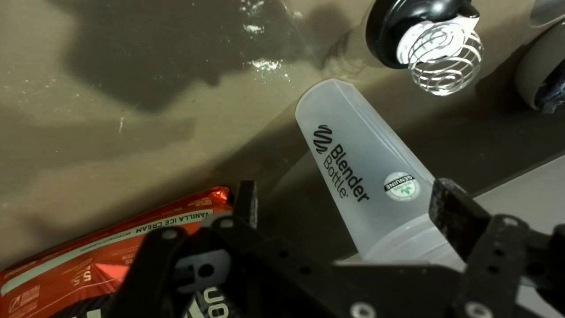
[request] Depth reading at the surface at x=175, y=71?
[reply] ~260 millimetres
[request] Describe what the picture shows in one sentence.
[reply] A black gripper is above a shiny surface holding a translucent shaker bottle lying on its side, a black lid, a wire whisk ball and a red and black bag.
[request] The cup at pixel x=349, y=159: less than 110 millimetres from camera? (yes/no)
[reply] no
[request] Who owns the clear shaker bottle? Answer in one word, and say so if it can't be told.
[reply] Unknown
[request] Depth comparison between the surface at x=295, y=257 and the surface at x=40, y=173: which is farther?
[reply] the surface at x=40, y=173
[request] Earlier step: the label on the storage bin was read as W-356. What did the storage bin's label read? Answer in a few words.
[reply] W-356
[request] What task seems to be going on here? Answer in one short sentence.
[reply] The gripper seems to be handling items for mixing a shake.
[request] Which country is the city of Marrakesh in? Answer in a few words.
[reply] Morocco
